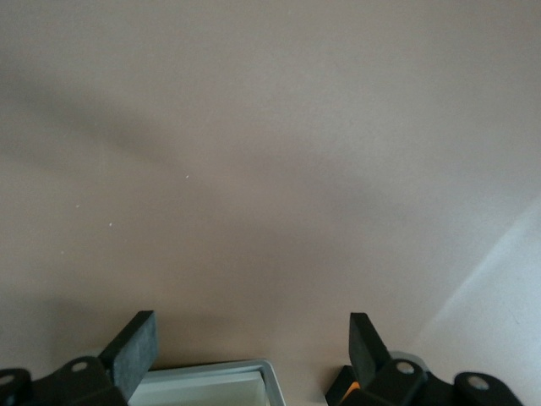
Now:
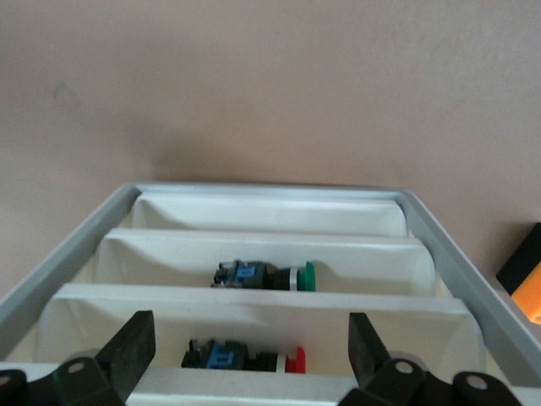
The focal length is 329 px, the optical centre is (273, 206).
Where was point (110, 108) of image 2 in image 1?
[34, 334]
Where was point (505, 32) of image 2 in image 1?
[317, 281]
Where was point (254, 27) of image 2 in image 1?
[163, 283]
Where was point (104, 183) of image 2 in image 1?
hidden
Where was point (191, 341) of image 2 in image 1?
out of view
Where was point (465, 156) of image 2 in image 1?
[301, 339]
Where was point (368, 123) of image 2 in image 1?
[241, 328]
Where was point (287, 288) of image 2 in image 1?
out of view
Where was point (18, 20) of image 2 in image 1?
out of view
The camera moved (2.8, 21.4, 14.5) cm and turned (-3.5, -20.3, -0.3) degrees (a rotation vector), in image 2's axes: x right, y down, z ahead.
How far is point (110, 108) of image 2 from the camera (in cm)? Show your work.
Same point in image 1: (34, 334)
Lens distortion: small
Corrected for the turn = (34, 334) rotated by (3.5, 20.3, 0.3) degrees = (183, 292)
Disparity in y = 292 - 108 = 184 px
Pixels from centre = 292 - 206 = 86 px
Depth = (focal length · move down - pixels from centre · move ahead) / disparity = (329 · 21.4 - 86 · 14.5) / 184 = (7040.6 - 1247) / 184 = 5793.6 / 184 = 31.5 cm
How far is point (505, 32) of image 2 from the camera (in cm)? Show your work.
Same point in image 1: (317, 281)
Lens distortion: small
Corrected for the turn = (317, 281) rotated by (3.5, 20.3, 0.3) degrees = (445, 268)
Disparity in y = 268 - 32 = 236 px
Pixels from centre = 268 - 206 = 62 px
Depth = (focal length · move down - pixels from centre · move ahead) / disparity = (329 · 21.4 - 62 · 14.5) / 236 = (7040.6 - 899) / 236 = 6141.6 / 236 = 26.0 cm
